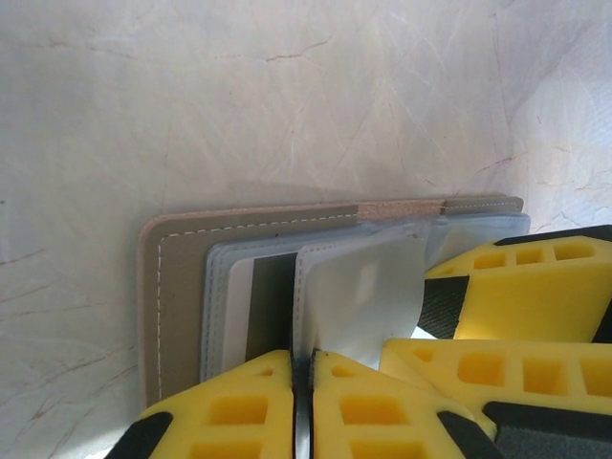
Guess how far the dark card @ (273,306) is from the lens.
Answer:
Depth: 89 millimeters.
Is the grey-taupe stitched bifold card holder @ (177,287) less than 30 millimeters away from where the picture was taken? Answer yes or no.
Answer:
No.
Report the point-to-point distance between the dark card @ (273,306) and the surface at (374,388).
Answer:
I'd say 31 millimeters.
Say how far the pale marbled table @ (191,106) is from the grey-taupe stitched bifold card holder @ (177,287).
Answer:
About 36 millimeters.
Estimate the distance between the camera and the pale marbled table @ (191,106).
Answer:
Approximately 73 millimeters.
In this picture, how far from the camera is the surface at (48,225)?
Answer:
It's 65 millimeters away.
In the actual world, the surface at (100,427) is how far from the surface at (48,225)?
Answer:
About 48 millimeters.
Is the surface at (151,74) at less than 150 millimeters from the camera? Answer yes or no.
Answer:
Yes.
